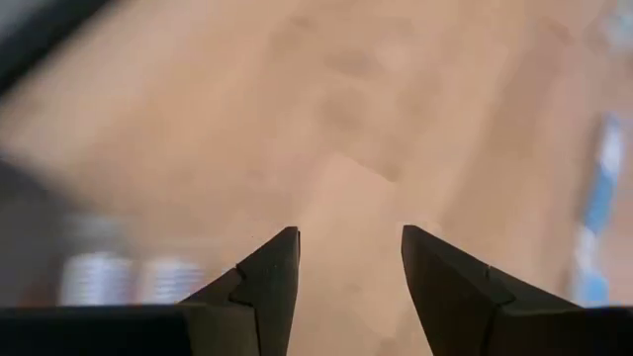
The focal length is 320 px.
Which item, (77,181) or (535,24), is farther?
(535,24)

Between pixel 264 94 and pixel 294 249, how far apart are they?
0.176 m

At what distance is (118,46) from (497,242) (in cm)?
31.6

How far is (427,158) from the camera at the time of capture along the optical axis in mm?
249

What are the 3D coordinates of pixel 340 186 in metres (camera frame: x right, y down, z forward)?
(0.016, 0.004, 0.230)

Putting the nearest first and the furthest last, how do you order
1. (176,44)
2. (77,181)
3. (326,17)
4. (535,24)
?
1. (77,181)
2. (176,44)
3. (326,17)
4. (535,24)

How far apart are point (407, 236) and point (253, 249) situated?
0.426 feet

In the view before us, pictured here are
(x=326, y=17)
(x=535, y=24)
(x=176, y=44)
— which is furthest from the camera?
(x=535, y=24)

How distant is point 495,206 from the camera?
24.7cm

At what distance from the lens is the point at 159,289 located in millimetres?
192

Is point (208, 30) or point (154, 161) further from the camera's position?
point (208, 30)

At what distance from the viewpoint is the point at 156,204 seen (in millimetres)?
206

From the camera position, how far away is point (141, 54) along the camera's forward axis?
0.765 feet

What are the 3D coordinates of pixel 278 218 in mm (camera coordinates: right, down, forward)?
(-27, 25, 216)

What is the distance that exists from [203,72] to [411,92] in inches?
6.51

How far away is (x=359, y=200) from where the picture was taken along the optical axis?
230mm

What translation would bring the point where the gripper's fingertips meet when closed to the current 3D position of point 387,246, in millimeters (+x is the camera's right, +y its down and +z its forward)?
(37, 27, 114)

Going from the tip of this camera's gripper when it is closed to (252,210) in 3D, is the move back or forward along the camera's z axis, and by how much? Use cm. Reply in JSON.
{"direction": "forward", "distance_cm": 10.5}

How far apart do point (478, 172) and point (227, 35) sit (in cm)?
22.5

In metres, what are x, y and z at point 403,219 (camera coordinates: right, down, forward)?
(0.061, 0.027, 0.231)

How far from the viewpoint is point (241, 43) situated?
0.821 feet

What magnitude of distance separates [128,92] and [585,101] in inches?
15.29

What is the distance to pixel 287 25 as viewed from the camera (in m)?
0.262

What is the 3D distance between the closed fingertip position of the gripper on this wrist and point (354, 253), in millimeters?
113

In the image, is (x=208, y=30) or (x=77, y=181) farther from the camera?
(x=208, y=30)

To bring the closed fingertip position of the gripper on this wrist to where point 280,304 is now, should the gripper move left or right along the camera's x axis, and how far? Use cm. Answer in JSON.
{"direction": "left", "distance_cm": 1.9}

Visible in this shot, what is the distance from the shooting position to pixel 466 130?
0.861 ft
